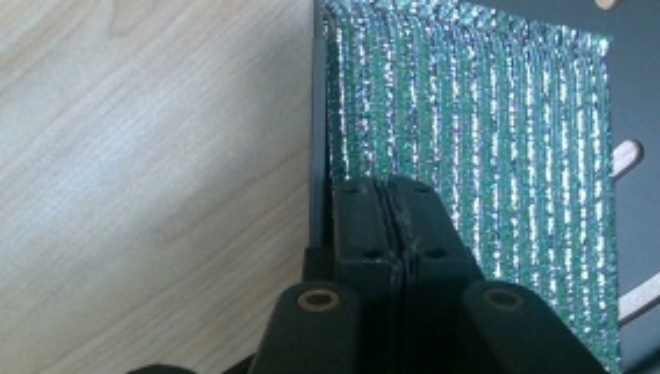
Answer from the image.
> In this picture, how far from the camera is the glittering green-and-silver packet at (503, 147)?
13.6 centimeters
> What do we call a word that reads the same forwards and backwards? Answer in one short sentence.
It is called a palindrome.
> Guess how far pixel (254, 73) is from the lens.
15.3 centimeters
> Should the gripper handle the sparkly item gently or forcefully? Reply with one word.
Gently
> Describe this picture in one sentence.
A dark robot gripper reaches over a shiny, striped rectangular item lying on a dark slotted surface, with pale wood-grained surface to the left.
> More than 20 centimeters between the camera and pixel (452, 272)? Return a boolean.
false
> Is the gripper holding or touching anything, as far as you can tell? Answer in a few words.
Possibly touching the striped item; unclear.
